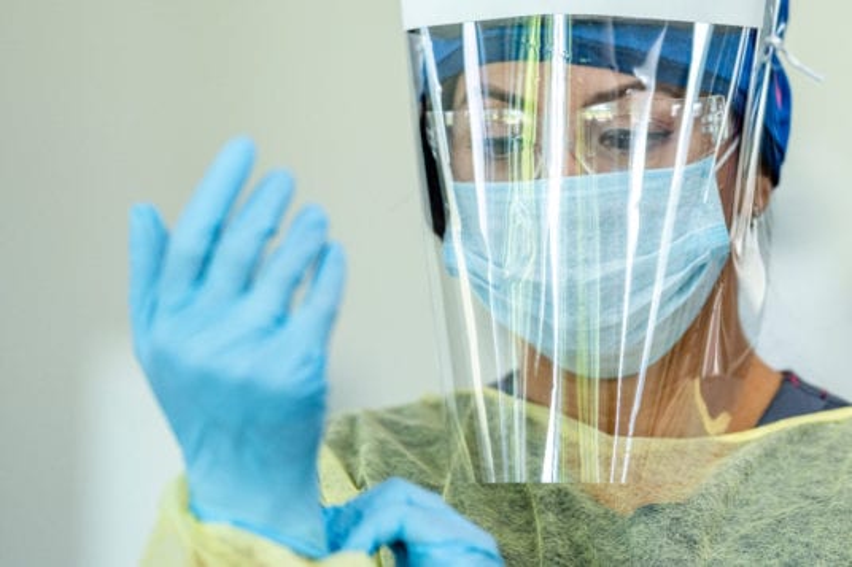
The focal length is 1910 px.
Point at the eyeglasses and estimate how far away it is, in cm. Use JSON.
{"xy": [580, 137], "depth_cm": 101.0}
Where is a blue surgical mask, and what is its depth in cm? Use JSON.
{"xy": [593, 262], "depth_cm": 99.5}
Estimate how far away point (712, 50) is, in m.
1.040
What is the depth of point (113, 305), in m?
1.359
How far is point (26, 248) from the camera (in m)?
1.325
